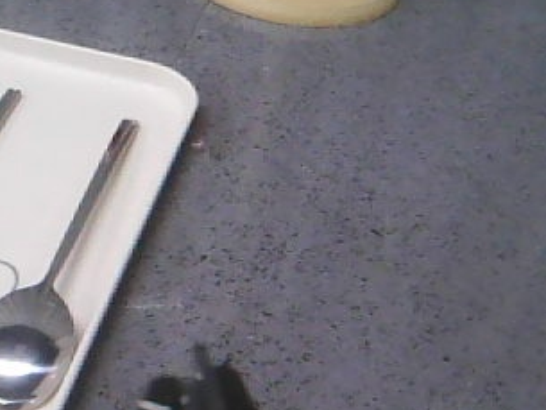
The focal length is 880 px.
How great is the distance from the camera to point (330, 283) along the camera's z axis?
37.0cm

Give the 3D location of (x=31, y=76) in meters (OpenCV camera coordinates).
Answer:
(-0.127, -0.068, 0.455)

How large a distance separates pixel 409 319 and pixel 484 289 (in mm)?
42

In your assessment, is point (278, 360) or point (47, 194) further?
point (47, 194)

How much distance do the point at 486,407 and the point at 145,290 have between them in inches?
5.28

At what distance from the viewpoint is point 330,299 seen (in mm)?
362

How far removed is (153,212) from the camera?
0.388 metres

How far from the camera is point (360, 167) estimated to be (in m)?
0.441

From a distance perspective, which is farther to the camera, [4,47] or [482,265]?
[4,47]

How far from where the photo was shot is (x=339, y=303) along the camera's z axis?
1.188ft

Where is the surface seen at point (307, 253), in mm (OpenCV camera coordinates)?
(14, 21, 383)

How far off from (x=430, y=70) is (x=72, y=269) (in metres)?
0.272

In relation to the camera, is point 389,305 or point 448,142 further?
point 448,142

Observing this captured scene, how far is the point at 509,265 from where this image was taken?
39.9cm

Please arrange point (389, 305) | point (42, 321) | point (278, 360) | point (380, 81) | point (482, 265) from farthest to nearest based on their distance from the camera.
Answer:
point (380, 81)
point (482, 265)
point (389, 305)
point (278, 360)
point (42, 321)

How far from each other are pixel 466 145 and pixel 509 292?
0.111 meters

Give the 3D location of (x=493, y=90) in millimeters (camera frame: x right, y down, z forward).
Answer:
(126, -66, 525)

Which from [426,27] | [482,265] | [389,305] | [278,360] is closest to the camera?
[278,360]

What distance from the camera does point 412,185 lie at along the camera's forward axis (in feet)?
1.428

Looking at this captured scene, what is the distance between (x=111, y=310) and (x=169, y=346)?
28mm

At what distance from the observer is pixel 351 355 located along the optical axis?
34.0 cm

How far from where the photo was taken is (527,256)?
16.01 inches

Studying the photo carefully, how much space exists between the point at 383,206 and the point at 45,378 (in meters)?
0.186
